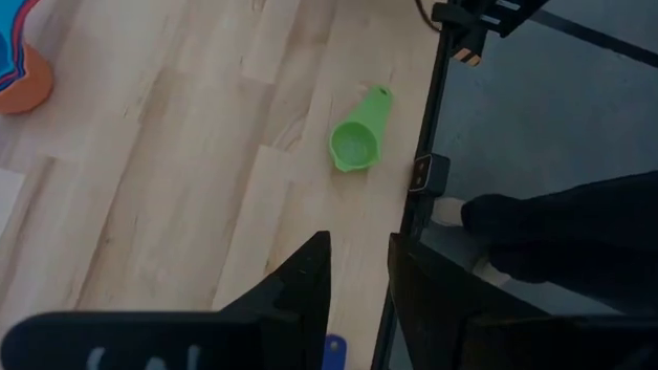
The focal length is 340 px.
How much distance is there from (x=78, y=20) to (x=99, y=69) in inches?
2.59

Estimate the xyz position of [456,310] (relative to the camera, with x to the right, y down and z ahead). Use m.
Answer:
(0.023, 0.023, 0.060)

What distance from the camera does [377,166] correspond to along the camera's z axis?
43.6 cm

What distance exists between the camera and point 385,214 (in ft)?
1.406

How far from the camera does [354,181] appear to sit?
428mm

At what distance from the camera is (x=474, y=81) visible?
1.400 metres

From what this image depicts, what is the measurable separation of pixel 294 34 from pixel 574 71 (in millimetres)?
1583

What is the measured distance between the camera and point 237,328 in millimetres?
35

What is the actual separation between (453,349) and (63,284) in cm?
43.6

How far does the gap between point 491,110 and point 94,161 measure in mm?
1407

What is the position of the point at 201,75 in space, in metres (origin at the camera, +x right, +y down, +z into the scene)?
(-0.156, -0.134, 0.417)

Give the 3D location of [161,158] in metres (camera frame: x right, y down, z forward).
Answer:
(-0.195, -0.031, 0.396)

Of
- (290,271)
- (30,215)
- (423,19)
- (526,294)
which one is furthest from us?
(526,294)

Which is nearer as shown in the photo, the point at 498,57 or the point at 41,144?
the point at 41,144

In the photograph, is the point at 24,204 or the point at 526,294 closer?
the point at 24,204

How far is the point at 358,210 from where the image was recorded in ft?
1.391

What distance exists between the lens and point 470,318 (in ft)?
0.185

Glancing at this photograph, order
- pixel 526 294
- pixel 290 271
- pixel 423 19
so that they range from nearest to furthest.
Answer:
pixel 290 271 → pixel 423 19 → pixel 526 294

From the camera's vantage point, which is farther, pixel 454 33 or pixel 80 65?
pixel 454 33

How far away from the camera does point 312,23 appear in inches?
17.74

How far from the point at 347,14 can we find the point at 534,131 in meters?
1.271

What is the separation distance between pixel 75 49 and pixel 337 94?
0.315m

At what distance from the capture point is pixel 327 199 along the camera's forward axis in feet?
1.378
